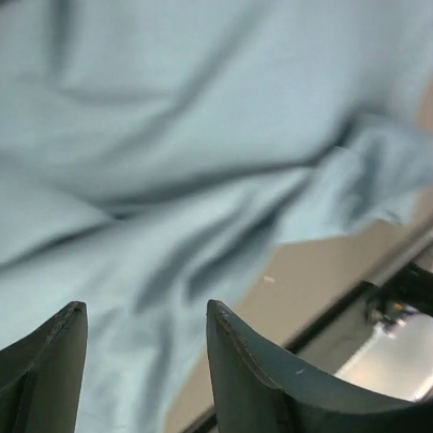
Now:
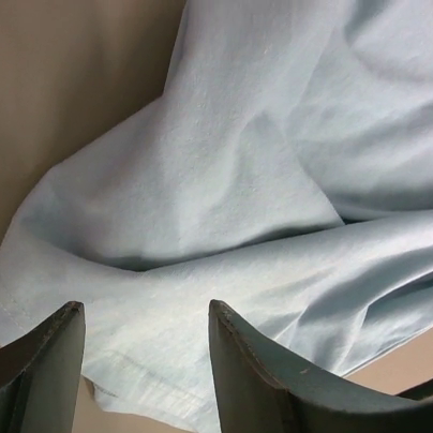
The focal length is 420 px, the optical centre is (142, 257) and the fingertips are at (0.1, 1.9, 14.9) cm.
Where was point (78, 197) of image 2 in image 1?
out of view
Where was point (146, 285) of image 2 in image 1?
out of view
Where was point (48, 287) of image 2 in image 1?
out of view
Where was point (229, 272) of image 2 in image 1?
[10, 285]
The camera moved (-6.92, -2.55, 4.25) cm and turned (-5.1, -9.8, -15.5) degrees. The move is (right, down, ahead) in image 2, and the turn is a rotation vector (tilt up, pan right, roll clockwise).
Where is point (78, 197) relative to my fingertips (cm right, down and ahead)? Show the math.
In image 1: out of view, so can't triangulate
Depth by eye ≈ 16.0 cm
Right of the camera = (x − centre x) × depth / focal length = (78 − 142) × 16.0 / 420 = -2.4 cm
Down from the camera = (y − centre y) × depth / focal length = (197 − 257) × 16.0 / 420 = -2.3 cm
From the fingertips = (right, down, depth) − fingertips = (-2.4, -2.3, 16.0) − (0.1, 1.9, 14.9) = (-2.5, -4.2, 1.1) cm
Between the fingers? no
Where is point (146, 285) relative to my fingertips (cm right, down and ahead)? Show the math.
In image 1: out of view, so can't triangulate
Depth by eye ≈ 17.0 cm
Right of the camera = (x − centre x) × depth / focal length = (146 − 142) × 17.0 / 420 = 0.2 cm
Down from the camera = (y − centre y) × depth / focal length = (285 − 257) × 17.0 / 420 = 1.1 cm
From the fingertips = (right, down, depth) − fingertips = (0.2, 1.1, 17.0) − (0.1, 1.9, 14.9) = (0.1, -0.8, 2.1) cm
Between the fingers? no
